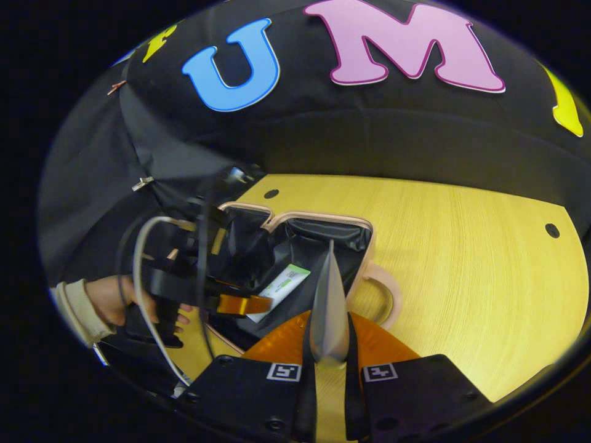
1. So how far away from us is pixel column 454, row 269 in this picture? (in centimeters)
It's roughly 25.9 centimeters from the lens.
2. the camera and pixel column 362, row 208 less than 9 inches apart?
No.
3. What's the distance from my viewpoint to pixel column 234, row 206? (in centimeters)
Approximately 54.0 centimeters.
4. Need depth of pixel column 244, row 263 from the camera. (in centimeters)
Roughly 36.3 centimeters from the viewpoint.
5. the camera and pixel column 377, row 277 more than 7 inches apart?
Yes.
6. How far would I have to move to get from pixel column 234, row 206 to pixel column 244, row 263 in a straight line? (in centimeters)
Straight line: 23.6 centimeters.
